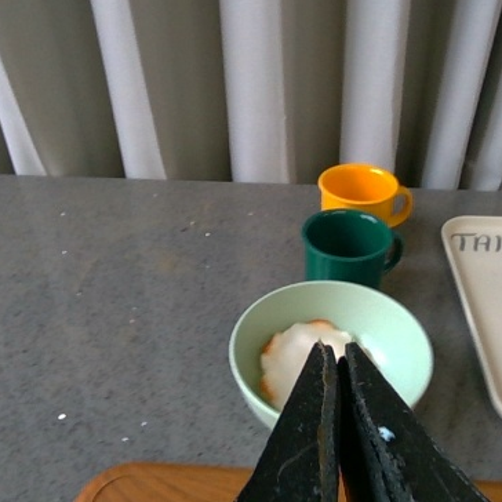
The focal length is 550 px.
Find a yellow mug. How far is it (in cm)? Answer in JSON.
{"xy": [364, 188], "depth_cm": 56.0}
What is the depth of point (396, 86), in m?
0.566
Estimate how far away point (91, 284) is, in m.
0.500
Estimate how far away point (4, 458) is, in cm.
35.0
